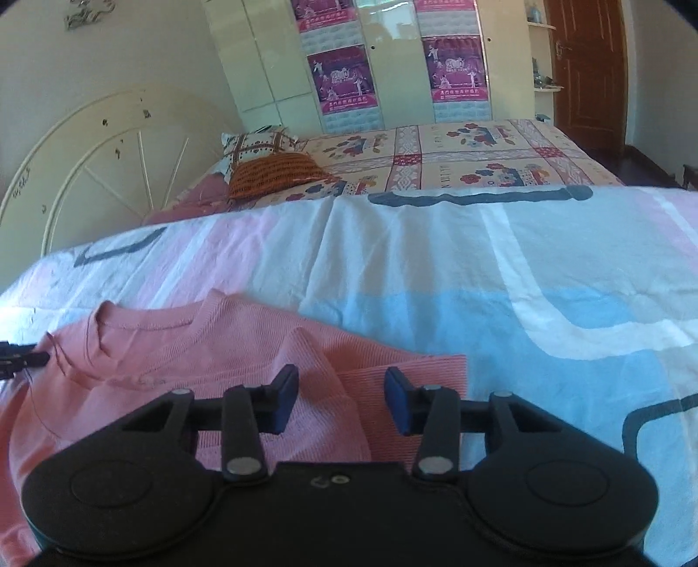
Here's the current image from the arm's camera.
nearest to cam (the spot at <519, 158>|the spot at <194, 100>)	the spot at <519, 158>
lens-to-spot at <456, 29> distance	4.7 feet
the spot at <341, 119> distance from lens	6.5 feet
